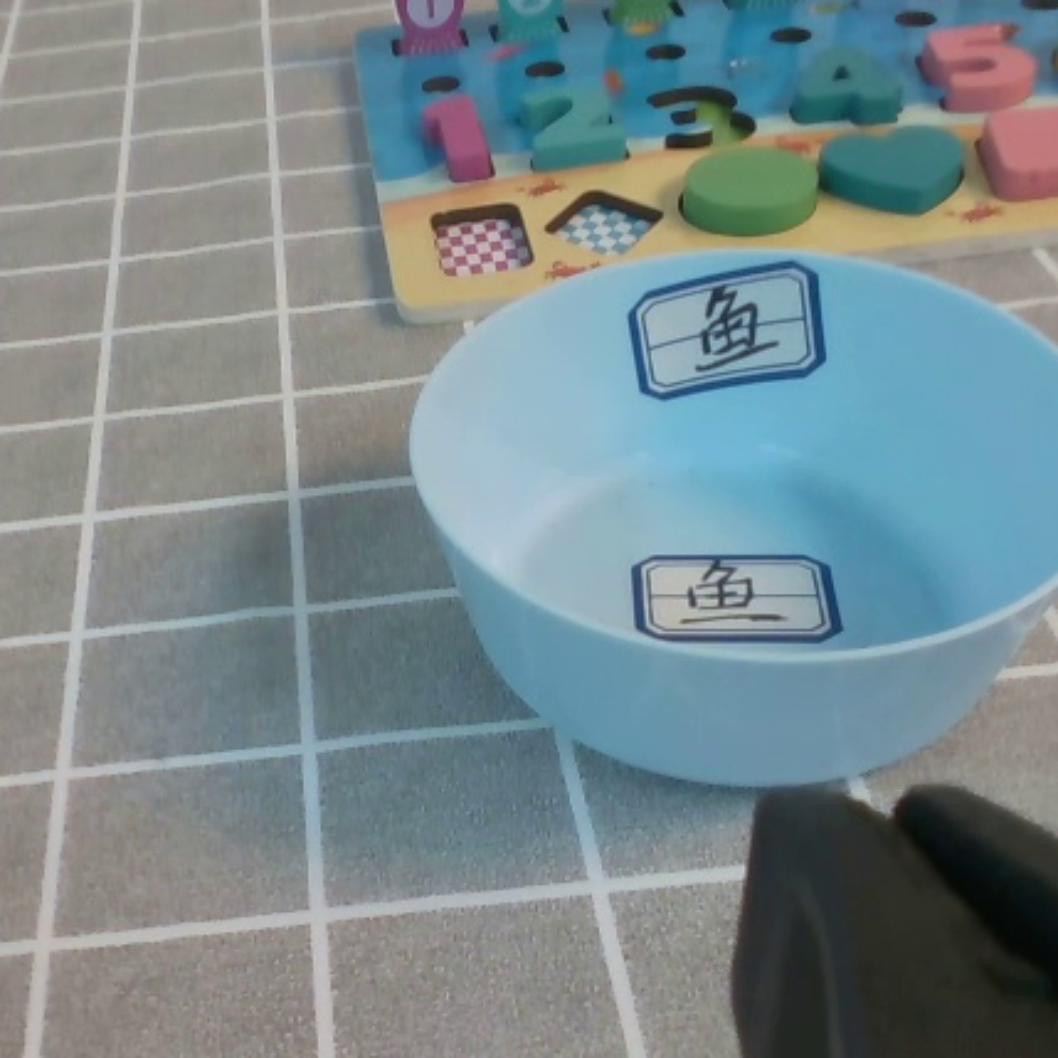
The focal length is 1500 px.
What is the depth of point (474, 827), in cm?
29.2
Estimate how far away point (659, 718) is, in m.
0.271
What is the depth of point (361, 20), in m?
0.608
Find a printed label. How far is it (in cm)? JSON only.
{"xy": [733, 329], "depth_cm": 35.2}
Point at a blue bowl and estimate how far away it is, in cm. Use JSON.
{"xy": [760, 504], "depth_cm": 35.1}
